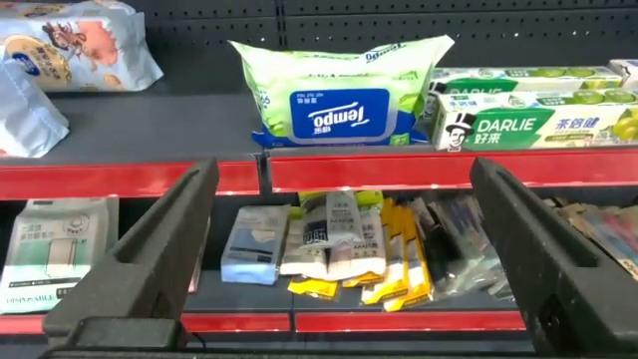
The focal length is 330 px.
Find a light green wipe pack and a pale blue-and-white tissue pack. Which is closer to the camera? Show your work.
Light green wipe pack: pixel (337, 99), depth ≈ 31.5 cm
Pale blue-and-white tissue pack: pixel (253, 245), depth ≈ 72.3 cm
Compare the depths: 31.5 < 72.3
Closer to the camera: light green wipe pack
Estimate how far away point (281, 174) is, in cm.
36.7
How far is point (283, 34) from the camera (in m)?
0.572
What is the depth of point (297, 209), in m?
0.801
